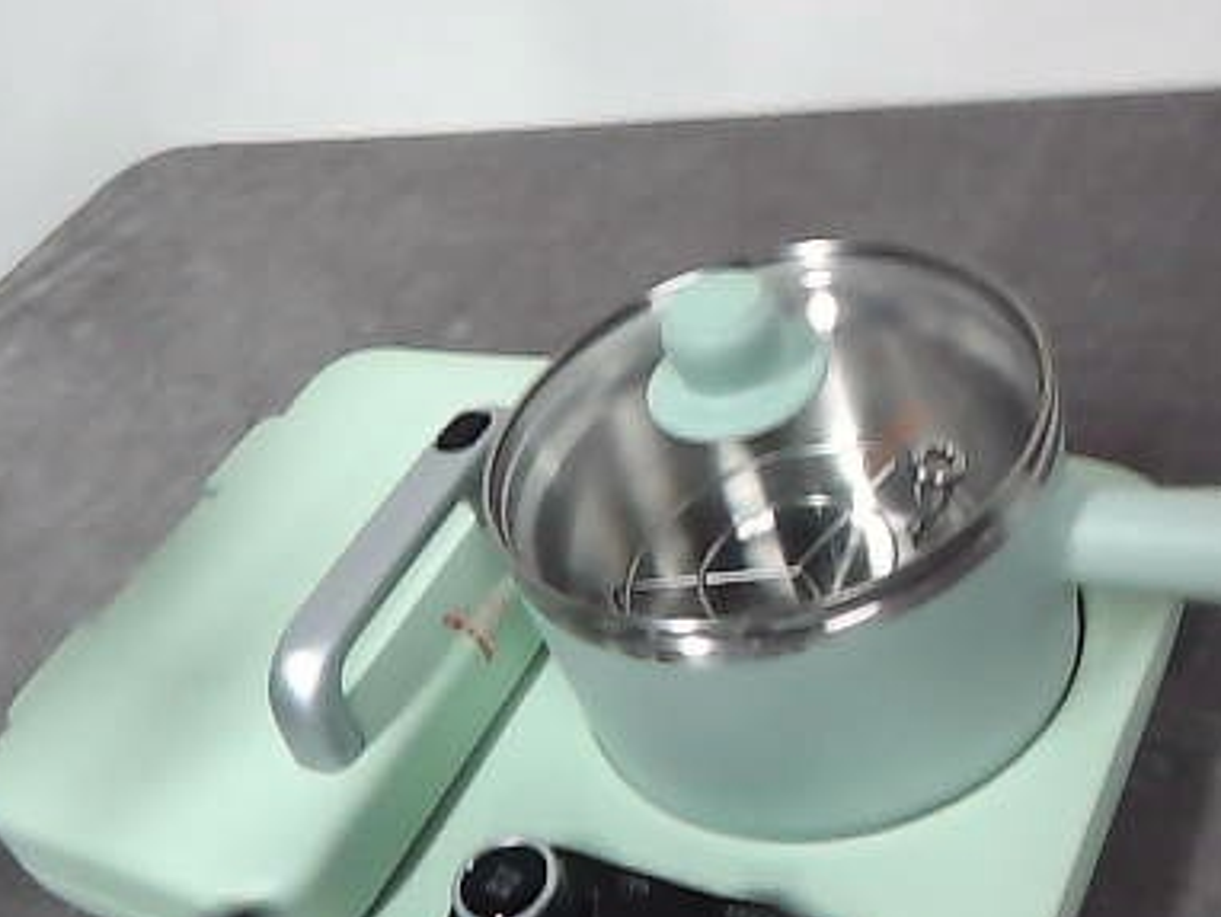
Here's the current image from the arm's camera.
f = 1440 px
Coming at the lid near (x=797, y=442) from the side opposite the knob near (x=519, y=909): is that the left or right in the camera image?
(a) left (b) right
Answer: (b) right
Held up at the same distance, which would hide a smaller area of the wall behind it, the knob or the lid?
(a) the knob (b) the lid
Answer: (a) the knob
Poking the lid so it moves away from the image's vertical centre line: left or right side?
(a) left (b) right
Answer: (a) left
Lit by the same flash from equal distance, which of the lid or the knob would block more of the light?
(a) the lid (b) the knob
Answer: (a) the lid
